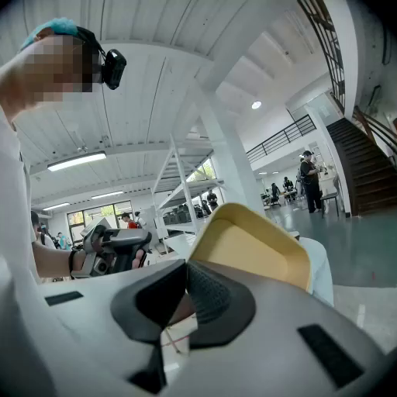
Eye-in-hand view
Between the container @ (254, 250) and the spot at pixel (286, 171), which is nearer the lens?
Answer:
The container @ (254, 250).
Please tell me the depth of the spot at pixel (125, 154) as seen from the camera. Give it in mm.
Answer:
2093 mm.
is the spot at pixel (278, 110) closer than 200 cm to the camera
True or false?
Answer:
False.
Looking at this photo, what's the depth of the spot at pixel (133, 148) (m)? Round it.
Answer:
2.12 m.
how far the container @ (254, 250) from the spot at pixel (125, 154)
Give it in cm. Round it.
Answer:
271 cm.
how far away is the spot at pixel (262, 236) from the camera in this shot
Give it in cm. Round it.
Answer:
15 cm.
